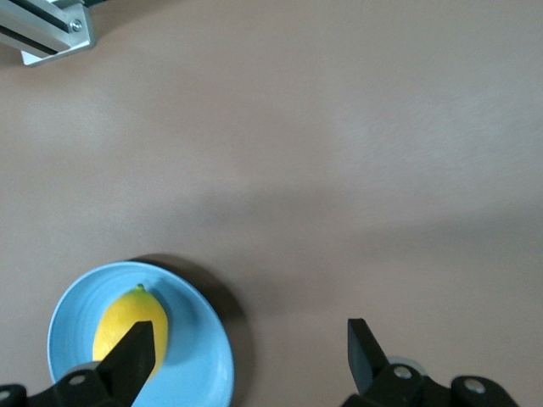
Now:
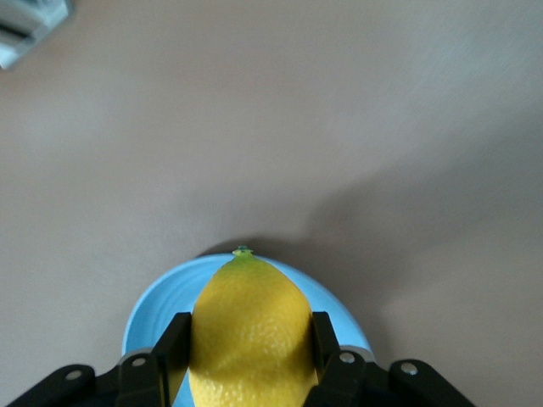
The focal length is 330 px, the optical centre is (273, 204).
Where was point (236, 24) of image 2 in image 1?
[210, 96]
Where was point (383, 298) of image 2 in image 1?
[259, 327]
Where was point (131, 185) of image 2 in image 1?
[97, 185]
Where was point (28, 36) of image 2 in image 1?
[53, 52]
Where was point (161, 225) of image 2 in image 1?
[112, 224]
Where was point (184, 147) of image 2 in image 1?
[146, 171]
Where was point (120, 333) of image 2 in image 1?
[54, 297]
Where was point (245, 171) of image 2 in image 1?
[186, 204]
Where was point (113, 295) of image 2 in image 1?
[57, 265]
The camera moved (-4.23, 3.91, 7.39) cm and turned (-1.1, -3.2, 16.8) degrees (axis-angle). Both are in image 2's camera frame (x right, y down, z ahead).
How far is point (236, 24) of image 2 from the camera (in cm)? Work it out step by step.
Same point in image 1: (210, 96)
Lens distortion: small
With the camera's turn undone = (210, 96) rotated by (1.1, 3.2, -16.8) degrees = (199, 110)
Disparity in y = 110 − 24 = 86 px
Pixels from centre = 110 − 204 = -94 px
Depth = (focal length × move down − pixels from centre × move ahead) ÷ disparity = (330 × 3.91 − (-94) × 7.39) ÷ 86 = (1290.3 − (-694.66)) ÷ 86 = 1984.96 ÷ 86 = 23.1 cm
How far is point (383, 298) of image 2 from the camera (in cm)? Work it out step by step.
Same point in image 1: (259, 327)
Lens distortion: small
With the camera's turn undone = (259, 327) rotated by (1.1, 3.2, -16.8) degrees = (312, 316)
Disparity in x = 312 − 383 = -71 px
Pixels from centre = 312 − 273 = 39 px
Depth = (focal length × move right − pixels from centre × move ahead) ÷ disparity = (330 × (-4.23) − 39 × 7.39) ÷ (-71) = (-1395.9 − 288.21) ÷ (-71) = -1684.11 ÷ (-71) = 23.7 cm
